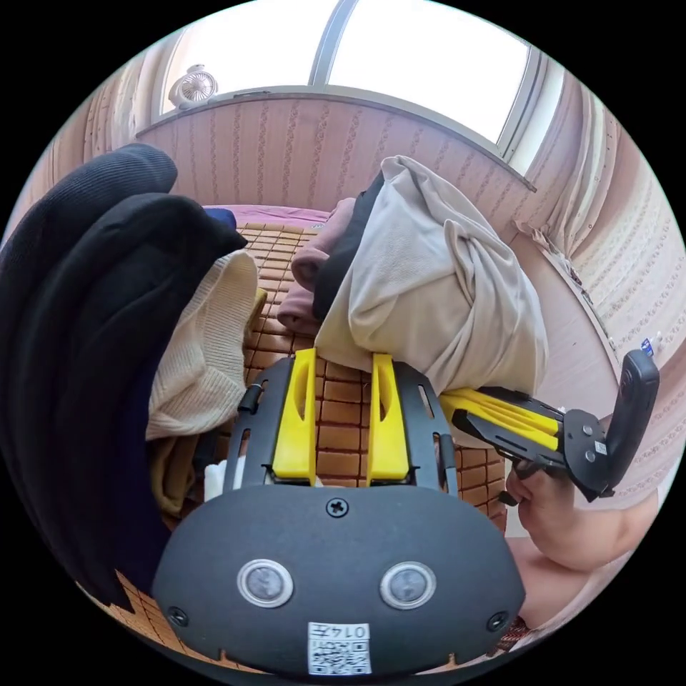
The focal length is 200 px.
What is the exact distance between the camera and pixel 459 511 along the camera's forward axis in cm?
4.1

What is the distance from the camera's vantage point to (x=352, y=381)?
7.84 inches

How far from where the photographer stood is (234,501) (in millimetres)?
43

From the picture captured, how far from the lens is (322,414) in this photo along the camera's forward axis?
6.92 inches

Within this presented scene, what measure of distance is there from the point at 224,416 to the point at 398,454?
0.093 metres

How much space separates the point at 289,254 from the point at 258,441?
292mm

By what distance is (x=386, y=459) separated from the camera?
6.3 centimetres

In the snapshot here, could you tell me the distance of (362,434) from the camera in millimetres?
173

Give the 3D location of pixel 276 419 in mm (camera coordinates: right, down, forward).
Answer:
(-28, 28, 75)

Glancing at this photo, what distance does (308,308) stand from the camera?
194 mm

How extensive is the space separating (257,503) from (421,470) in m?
0.053

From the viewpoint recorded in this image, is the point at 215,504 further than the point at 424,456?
No

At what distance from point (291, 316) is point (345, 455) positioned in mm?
142

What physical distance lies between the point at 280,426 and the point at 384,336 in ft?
0.228

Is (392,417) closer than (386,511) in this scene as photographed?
No

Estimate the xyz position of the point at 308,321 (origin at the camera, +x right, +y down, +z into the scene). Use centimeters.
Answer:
(-4.0, -2.9, 20.2)

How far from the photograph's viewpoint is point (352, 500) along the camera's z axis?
46 millimetres

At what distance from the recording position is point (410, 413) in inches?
3.14

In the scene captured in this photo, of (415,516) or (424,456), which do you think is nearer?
(415,516)

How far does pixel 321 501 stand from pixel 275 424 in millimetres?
36

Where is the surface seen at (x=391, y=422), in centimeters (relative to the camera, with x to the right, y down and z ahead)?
(1.8, 2.9, 7.6)
